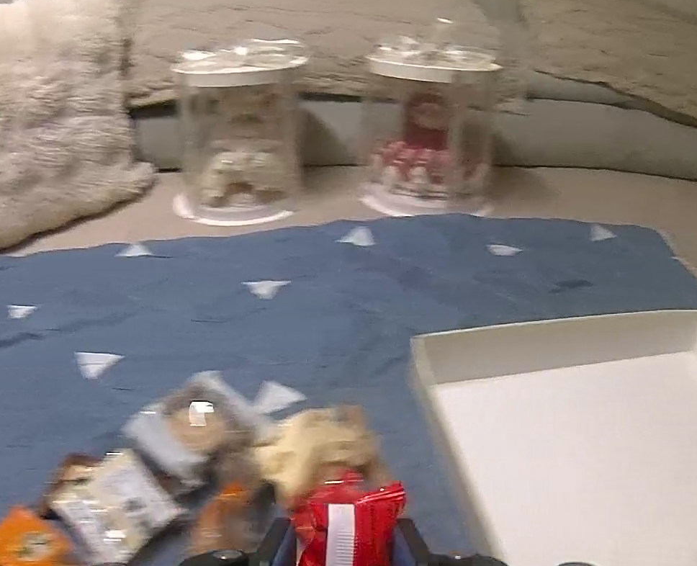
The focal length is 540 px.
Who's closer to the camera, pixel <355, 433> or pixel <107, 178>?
Pixel <355, 433>

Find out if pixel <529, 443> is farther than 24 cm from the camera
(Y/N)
Y

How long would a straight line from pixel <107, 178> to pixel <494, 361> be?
60.3 cm

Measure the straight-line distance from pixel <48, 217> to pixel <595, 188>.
89.6 cm

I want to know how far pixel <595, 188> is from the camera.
90.9 cm

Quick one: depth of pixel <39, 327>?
47.3 cm

